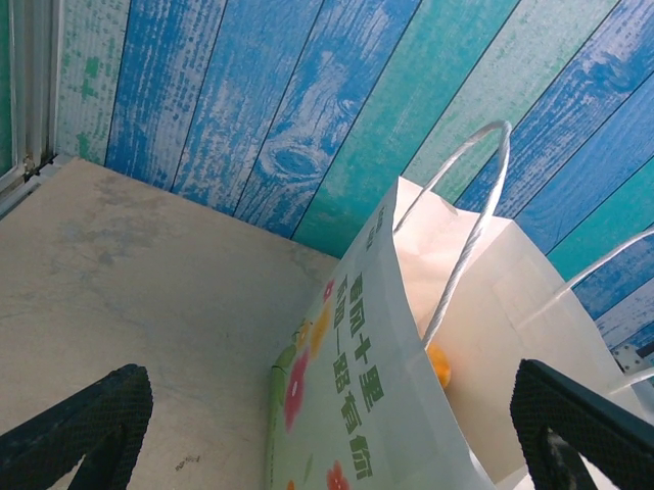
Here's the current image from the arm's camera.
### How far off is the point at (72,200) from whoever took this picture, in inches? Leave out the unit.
18.7

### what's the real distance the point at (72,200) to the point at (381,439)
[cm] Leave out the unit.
46.2

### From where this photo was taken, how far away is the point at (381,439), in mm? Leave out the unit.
190

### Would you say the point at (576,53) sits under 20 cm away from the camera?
no

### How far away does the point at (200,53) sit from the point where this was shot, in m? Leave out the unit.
0.468

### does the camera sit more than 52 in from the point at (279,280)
no

